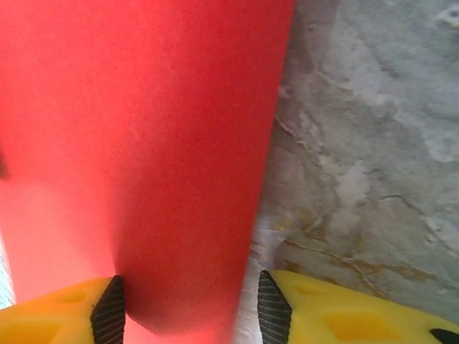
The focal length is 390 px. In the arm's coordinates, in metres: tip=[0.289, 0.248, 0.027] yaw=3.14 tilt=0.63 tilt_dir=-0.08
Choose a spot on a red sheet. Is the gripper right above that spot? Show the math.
Red sheet: at (121, 30)
Where the gripper would land: (194, 287)
Gap right in the image ≈ -0.012 m
Gap up in the image ≈ 0.060 m
Image right, in the arm's axes = (cos(yaw), sin(yaw)) = (cos(3.14), sin(3.14)) = (-1.000, 0.002)
Image up, in the arm's axes = (-sin(yaw), cos(yaw)) = (-0.002, -1.000)
Move = gap right × image right + gap up × image up = -0.012 × (-1.000, 0.002) + 0.060 × (-0.002, -1.000) = (0.012, -0.060) m
Goal = tip + move = (0.289, 0.248) + (0.012, -0.060) = (0.301, 0.188) m
Distance to move = √(0.012² + (-0.060)²) = 0.061 m
Lined up (within 0.02 m)? 0.061 ≥ 0.02, so no
